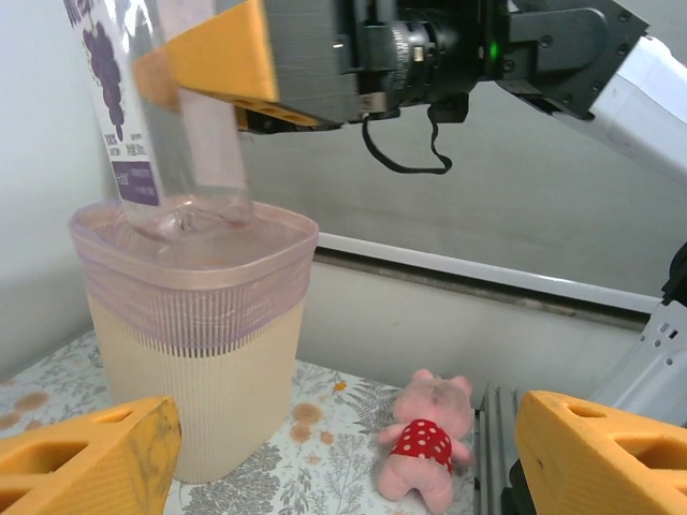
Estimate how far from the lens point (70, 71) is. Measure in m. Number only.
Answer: 0.697
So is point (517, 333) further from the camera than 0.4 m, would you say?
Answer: yes
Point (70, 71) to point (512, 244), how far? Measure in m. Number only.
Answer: 0.795
